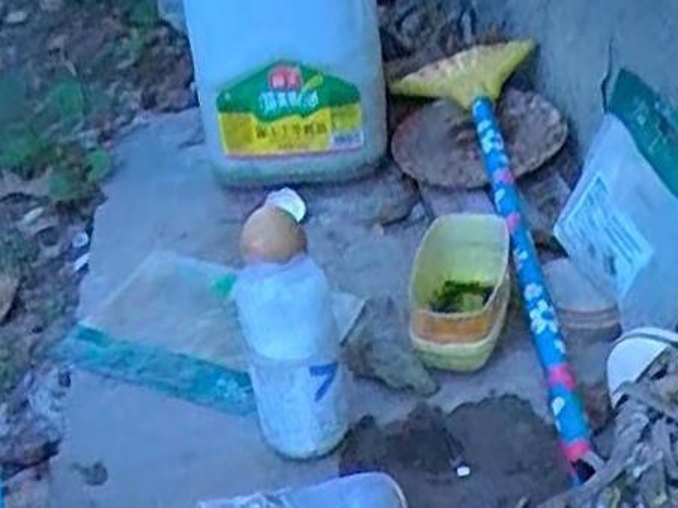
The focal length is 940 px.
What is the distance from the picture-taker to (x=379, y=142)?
39.62 inches

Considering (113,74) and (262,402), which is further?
(113,74)

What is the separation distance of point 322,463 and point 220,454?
0.08 meters

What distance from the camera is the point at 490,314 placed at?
0.74 metres

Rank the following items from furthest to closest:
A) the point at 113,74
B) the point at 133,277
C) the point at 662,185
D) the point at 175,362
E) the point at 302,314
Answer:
the point at 113,74, the point at 133,277, the point at 175,362, the point at 662,185, the point at 302,314

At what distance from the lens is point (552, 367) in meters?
0.70

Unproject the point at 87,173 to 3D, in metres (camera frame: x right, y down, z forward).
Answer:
(-0.309, -0.099, 1.171)

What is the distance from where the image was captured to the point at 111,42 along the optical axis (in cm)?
136.3

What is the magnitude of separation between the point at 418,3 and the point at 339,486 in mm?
1091

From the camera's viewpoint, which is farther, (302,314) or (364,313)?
(364,313)

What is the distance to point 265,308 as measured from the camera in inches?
25.04

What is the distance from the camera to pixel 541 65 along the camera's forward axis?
3.483 feet

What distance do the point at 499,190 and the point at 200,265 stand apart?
0.973 feet

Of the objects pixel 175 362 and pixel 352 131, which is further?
pixel 352 131

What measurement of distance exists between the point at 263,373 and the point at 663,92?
39.4 cm

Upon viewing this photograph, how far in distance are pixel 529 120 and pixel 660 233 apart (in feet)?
1.11

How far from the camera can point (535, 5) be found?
1.10 meters

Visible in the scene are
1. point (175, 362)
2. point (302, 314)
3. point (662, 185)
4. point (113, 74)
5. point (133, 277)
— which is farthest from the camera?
point (113, 74)

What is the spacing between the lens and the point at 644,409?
21.68 inches

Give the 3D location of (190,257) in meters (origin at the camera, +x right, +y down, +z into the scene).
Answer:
(-0.147, 0.004, 0.934)

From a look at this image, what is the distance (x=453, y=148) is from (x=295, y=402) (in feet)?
1.45

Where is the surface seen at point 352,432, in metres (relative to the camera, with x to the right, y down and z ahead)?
(0.011, 0.138, 0.728)

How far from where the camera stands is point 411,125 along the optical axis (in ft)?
3.33
